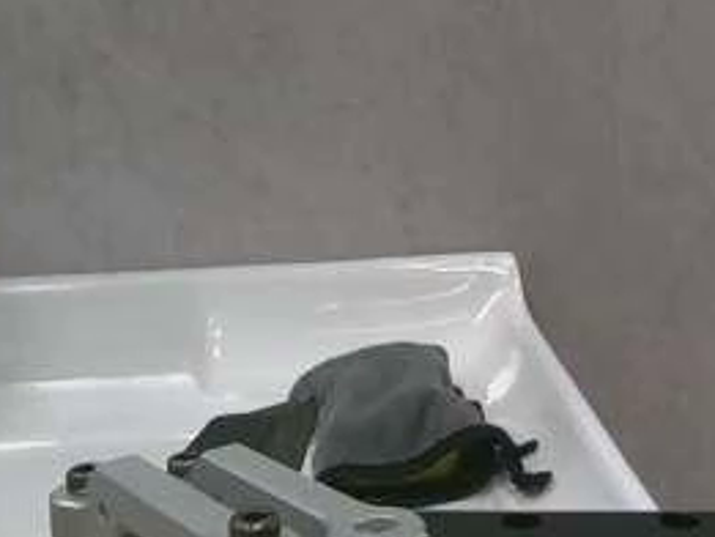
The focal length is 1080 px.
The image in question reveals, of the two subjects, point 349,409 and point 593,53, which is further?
point 593,53

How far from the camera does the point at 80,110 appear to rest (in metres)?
0.753

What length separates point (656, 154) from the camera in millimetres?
777

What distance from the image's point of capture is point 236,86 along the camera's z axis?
75.3 centimetres

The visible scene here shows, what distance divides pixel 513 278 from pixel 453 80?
0.147m

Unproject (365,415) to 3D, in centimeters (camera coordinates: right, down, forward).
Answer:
(0.6, 7.5, 57.1)

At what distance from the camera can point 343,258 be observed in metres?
0.785

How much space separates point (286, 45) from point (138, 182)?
139 millimetres

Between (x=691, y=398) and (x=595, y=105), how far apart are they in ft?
0.805

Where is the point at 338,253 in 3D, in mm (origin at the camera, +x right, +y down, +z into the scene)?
(-12, -12, 784)

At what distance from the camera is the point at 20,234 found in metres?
0.771

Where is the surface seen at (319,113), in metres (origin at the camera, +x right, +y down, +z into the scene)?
(-0.026, -0.109, 0.760)

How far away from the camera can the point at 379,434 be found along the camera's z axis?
0.557 meters

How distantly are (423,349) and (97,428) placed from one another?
0.678 ft

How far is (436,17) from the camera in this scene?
0.747 meters

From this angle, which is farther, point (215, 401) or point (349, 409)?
point (215, 401)

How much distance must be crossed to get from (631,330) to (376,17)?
0.303 meters

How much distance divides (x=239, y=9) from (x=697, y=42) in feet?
1.084

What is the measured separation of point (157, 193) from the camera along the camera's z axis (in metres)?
0.768

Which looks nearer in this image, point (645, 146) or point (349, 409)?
point (349, 409)

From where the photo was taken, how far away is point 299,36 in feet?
2.449
